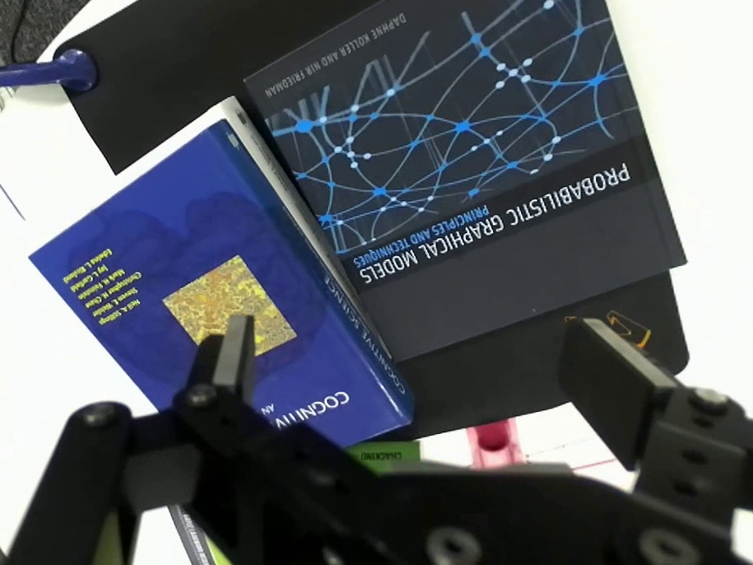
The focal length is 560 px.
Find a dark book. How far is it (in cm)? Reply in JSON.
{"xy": [452, 114], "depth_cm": 35.4}
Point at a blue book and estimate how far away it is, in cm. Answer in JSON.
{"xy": [195, 250], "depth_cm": 39.6}
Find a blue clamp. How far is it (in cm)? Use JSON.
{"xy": [71, 72], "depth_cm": 42.4}
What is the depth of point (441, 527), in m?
0.073
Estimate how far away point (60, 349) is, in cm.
55.8
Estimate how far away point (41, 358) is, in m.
0.568
